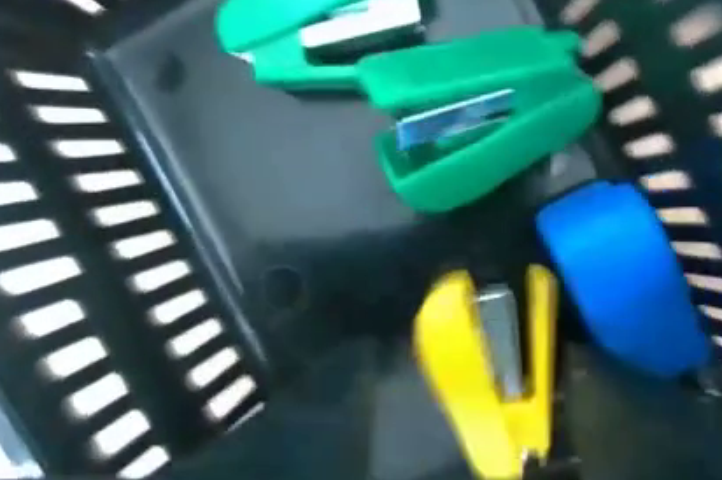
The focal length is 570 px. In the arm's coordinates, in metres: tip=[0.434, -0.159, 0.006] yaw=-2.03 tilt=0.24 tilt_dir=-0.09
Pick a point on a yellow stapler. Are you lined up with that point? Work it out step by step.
Yellow stapler: at (491, 393)
Where the gripper would land: (477, 364)
Error right in the image ≈ 0.004 m
Error up in the image ≈ -0.005 m
Image right, in the arm's axes = (cos(yaw), sin(yaw)) = (cos(-2.03), sin(-2.03)) = (-0.443, -0.896)
Image up, in the arm's axes = (-sin(yaw), cos(yaw)) = (0.896, -0.443)
Move = error right × image right + error up × image up = 0.004 × (-0.443, -0.896) + (-0.005) × (0.896, -0.443) = (-0.006, -0.001) m
Target = tip + move = (0.434, -0.159) + (-0.006, -0.001) = (0.428, -0.160) m
Length of the move = √((-0.006)² + (-0.001)²) = 0.006 m
Lined up (within 0.02 m)? 0.006 < 0.02, so yes
